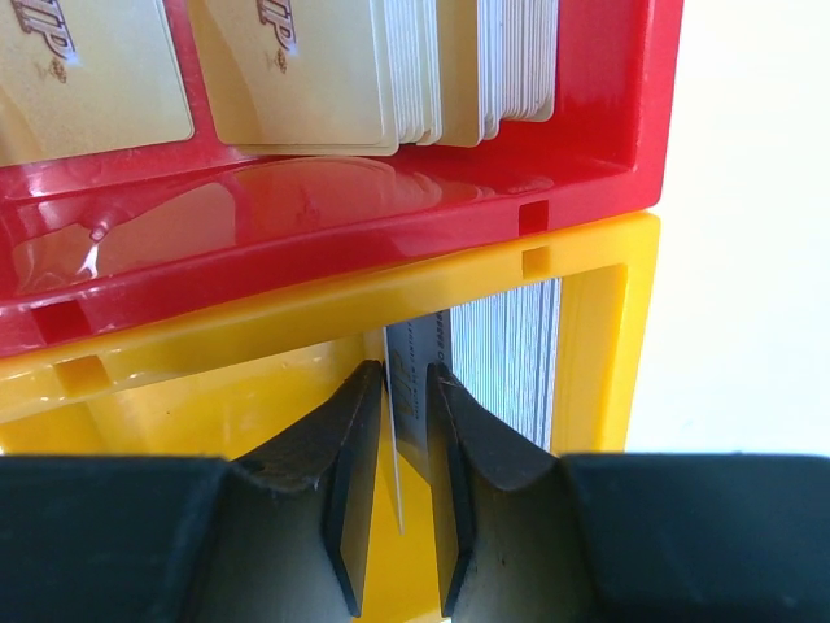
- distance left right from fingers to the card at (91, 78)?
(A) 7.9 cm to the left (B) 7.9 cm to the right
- A
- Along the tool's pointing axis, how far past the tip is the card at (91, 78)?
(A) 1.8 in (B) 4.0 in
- A
